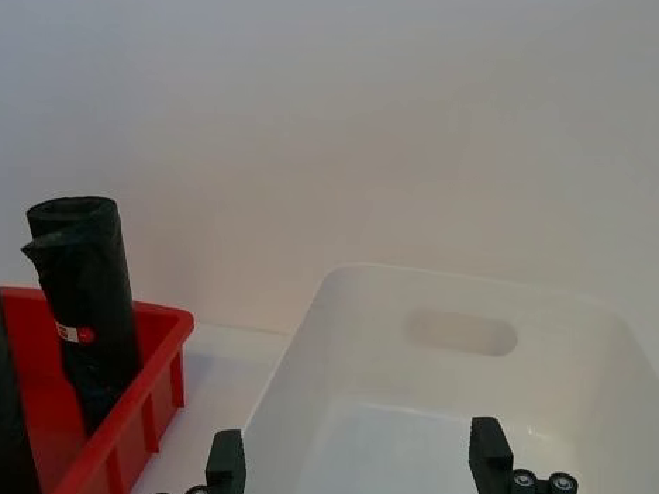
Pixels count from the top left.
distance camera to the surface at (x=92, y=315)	32.3 cm.
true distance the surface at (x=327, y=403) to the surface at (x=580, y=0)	32.0 cm.
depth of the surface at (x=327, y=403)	39.2 cm.
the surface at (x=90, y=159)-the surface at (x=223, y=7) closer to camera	The surface at (x=223, y=7).
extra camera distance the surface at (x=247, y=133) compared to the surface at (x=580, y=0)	7.4 cm.
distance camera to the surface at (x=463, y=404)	39.6 cm.
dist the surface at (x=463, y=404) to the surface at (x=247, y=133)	26.2 cm.
